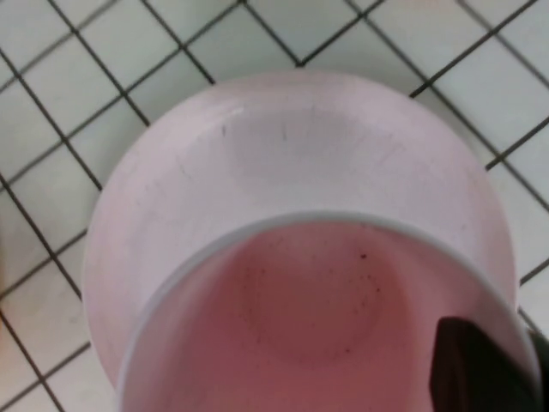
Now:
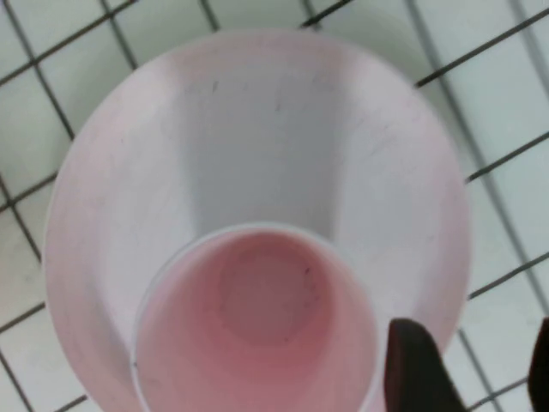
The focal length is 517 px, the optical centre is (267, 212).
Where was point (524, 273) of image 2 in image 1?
out of view
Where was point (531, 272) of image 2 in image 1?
out of view
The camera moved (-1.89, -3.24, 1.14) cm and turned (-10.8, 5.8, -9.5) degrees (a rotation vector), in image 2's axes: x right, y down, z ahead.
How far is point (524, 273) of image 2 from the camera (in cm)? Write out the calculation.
Match in image 1: out of view, so can't triangulate
Depth by eye: about 27.0 cm
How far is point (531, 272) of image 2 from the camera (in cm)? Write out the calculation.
Match in image 1: out of view, so can't triangulate
Depth by eye: about 27.0 cm
